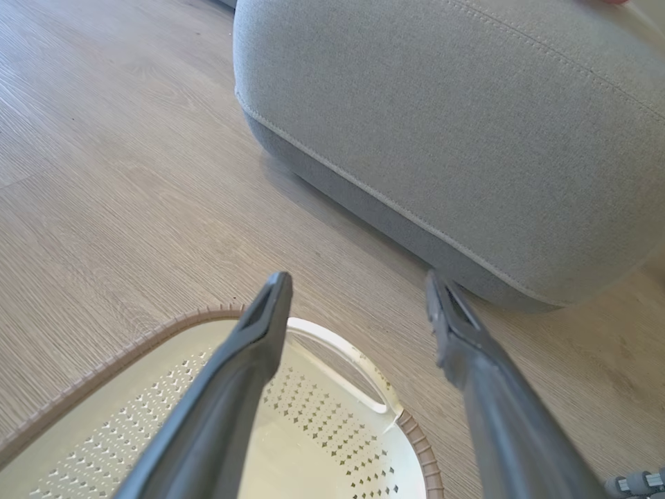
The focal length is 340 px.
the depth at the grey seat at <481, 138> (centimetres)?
32.2 centimetres
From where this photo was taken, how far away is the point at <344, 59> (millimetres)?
358 millimetres
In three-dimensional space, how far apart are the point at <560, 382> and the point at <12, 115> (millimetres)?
925 millimetres
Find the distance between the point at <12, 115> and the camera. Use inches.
21.5 inches
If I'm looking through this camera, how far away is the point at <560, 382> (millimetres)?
460 millimetres
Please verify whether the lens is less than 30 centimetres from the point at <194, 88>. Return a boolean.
false
